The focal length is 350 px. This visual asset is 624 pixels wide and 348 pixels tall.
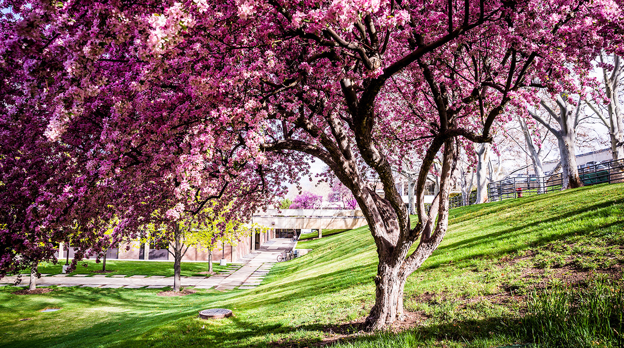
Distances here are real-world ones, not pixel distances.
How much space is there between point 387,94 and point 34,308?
1703 cm

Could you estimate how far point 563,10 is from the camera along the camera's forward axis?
14.6 feet

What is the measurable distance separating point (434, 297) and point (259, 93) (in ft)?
17.9

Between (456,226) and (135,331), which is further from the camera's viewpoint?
(456,226)

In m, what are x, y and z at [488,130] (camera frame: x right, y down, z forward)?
(2.73, -0.68, 5.49)

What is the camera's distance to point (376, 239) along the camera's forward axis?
6.48 metres

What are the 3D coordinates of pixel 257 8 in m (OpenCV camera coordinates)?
(-0.58, -1.77, 3.77)

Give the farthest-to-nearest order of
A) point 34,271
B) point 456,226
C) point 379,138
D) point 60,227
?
point 456,226 > point 379,138 > point 34,271 > point 60,227

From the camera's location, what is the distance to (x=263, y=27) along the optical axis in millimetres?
4625

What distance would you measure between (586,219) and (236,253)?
94.8 ft

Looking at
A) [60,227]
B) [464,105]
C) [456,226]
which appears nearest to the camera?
[60,227]

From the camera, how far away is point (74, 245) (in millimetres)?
6473

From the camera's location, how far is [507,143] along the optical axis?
36688 mm

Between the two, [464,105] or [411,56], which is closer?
[411,56]

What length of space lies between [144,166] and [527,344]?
5233mm

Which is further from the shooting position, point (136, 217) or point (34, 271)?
point (136, 217)

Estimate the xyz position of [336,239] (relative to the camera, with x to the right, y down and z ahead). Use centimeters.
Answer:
(246, 655, 3531)

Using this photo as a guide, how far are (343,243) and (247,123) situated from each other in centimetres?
2375

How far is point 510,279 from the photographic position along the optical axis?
6.90 metres

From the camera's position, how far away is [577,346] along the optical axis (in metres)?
3.74

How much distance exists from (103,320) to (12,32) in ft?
40.0

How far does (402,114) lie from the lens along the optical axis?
9656 millimetres

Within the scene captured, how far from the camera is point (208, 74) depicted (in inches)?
165
